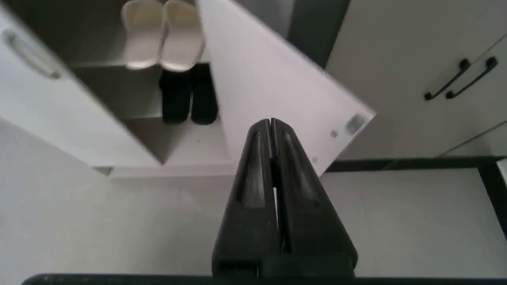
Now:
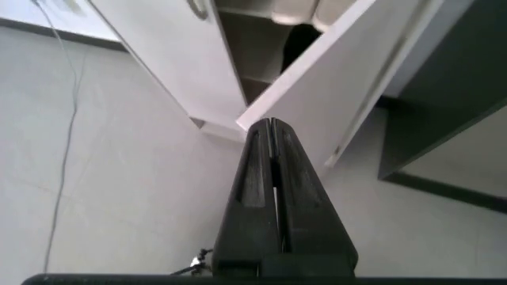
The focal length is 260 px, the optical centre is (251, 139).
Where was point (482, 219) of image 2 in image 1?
[360, 185]
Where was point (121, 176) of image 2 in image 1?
[23, 254]
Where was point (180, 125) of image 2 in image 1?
[84, 179]
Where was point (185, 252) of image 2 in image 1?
out of view
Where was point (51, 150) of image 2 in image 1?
out of view
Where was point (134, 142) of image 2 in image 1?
[32, 211]
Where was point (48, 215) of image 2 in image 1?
out of view
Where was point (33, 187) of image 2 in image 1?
out of view
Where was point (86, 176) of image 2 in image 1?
out of view
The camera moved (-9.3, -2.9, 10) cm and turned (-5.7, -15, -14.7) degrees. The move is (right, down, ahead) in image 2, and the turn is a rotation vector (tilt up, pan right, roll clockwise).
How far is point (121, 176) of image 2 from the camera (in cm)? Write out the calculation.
In image 1: (23, 254)
Lens distortion: small
Corrected for the turn = (23, 254) rotated by (5.7, 15, 14.7) degrees = (113, 167)
Disparity in y = 167 - 176 = -9 px, too small to triangulate
Depth by eye ≈ 109.9 cm
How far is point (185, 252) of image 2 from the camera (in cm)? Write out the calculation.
In image 1: out of view, so can't triangulate
Depth by eye ≈ 96.8 cm
